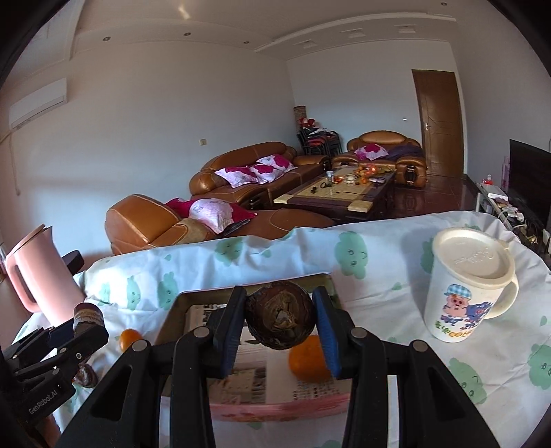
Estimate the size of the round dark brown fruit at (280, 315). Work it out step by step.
True size: about 3.6 cm
Edges: (249, 331), (311, 300)
Size in the image = sqrt((311 - 249)^2 + (331 - 300)^2) = 69 px
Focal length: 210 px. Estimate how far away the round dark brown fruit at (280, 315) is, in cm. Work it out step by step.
Depth = focal length * true size / size in the image = 210 * 3.6 / 69 = 11.0 cm
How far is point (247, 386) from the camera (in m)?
0.169
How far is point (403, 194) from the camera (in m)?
2.566
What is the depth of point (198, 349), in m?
0.065
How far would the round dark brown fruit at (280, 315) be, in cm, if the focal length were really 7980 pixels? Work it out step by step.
Depth = focal length * true size / size in the image = 7980 * 3.6 / 69 = 416.3 cm
